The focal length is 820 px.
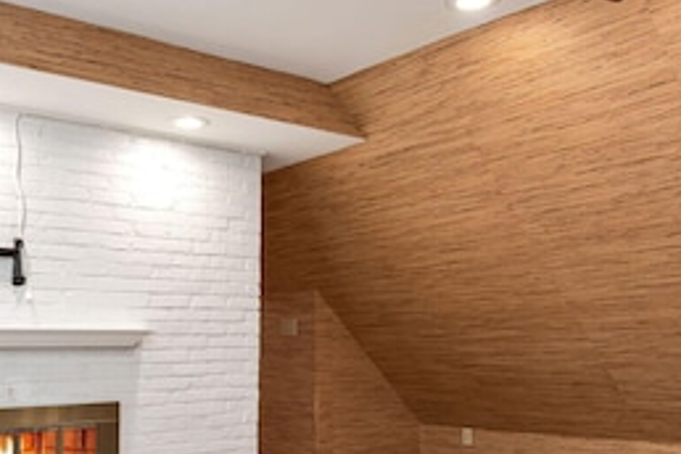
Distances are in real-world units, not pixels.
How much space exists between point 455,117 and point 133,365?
2.11m

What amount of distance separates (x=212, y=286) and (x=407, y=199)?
1272 mm

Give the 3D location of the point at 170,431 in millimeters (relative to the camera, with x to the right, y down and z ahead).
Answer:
(-944, 1130, 4376)

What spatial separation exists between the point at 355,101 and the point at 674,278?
1.93 metres

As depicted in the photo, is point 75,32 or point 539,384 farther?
point 539,384

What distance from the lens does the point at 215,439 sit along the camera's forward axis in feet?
15.0

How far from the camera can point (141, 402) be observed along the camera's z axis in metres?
4.27

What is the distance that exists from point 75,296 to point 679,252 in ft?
10.0

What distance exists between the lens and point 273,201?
590cm

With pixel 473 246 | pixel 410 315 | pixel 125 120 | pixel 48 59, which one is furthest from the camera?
pixel 410 315

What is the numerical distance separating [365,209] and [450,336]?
1.21 meters

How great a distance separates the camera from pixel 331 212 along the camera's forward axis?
5.54 metres

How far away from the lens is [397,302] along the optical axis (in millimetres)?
5891

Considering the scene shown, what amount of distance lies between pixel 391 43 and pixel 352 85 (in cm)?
56

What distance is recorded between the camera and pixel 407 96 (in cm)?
442

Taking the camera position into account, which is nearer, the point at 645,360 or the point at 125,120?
the point at 125,120

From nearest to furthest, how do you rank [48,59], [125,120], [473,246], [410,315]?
[48,59] → [125,120] → [473,246] → [410,315]

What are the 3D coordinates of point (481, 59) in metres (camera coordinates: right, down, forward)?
(0.63, -0.75, 4.01)

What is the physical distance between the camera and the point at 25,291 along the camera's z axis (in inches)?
154

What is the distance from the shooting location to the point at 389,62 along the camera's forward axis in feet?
14.3

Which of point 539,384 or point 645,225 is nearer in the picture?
point 645,225

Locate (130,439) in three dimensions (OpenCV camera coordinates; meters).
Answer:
(-1.12, 1.13, 4.21)

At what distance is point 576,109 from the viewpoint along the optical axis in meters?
3.96
